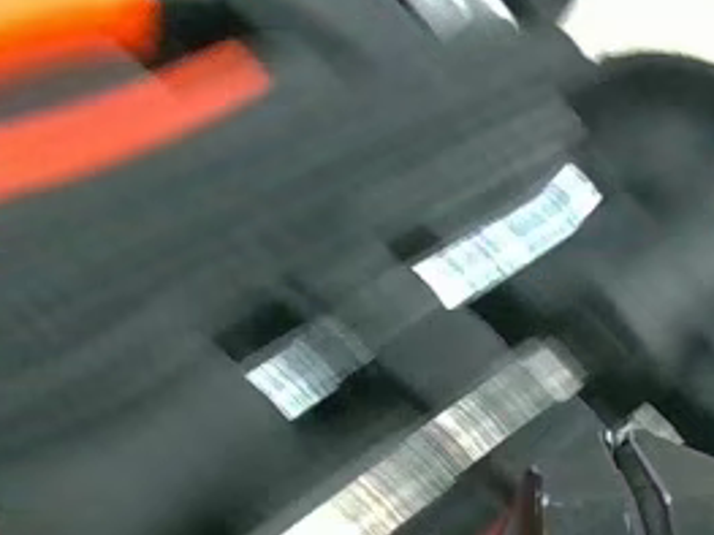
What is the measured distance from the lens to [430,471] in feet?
0.44

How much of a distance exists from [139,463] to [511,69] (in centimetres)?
11.7

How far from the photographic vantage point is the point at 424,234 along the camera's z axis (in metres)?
0.17

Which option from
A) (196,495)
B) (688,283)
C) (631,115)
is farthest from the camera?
(631,115)

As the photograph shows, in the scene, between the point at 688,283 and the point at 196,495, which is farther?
the point at 688,283

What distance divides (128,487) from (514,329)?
2.51 inches

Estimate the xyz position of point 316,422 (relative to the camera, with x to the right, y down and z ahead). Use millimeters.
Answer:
(-5, 20, 135)

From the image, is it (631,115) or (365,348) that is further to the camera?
(631,115)

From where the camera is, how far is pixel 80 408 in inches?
4.91

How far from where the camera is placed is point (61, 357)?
0.421 feet

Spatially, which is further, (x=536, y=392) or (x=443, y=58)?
(x=443, y=58)

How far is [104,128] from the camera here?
166mm

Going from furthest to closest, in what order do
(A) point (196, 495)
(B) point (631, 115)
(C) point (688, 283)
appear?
(B) point (631, 115), (C) point (688, 283), (A) point (196, 495)

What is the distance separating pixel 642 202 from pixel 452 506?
0.08m

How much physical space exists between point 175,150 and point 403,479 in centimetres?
6.0

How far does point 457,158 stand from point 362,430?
0.200 feet

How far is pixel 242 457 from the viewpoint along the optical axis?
5.05 inches

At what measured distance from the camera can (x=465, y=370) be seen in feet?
0.48

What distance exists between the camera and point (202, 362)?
0.14 m

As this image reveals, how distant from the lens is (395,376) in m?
0.14

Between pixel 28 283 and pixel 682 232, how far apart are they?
105 mm

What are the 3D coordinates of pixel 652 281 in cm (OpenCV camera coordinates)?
(4.7, 0.2, 16.8)

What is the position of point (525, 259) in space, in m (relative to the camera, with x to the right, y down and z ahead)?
(0.027, -0.001, 0.169)
